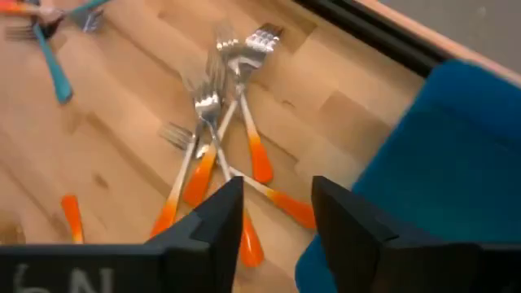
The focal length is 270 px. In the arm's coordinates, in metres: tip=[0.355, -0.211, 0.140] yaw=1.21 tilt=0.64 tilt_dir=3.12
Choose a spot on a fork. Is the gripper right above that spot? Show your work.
Fork: at (299, 210)
Where the gripper would land: (307, 201)
Gap right in the picture ≈ -0.008 m
Gap up in the picture ≈ -0.007 m
Picture right, in the arm's axes = (cos(yaw), sin(yaw)) = (cos(1.21), sin(1.21)) = (0.353, 0.936)
Picture up, in the arm's axes = (-sin(yaw), cos(yaw)) = (-0.936, 0.353)
Move = gap right × picture right + gap up × picture up = -0.008 × (0.353, 0.936) + (-0.007) × (-0.936, 0.353) = (0.004, -0.010) m
Goal = tip + move = (0.355, -0.211) + (0.004, -0.010) = (0.359, -0.221) m
Distance to move = √(0.004² + (-0.010)²) = 0.011 m
Lined up (within 0.02 m)? 0.011 < 0.02, so yes
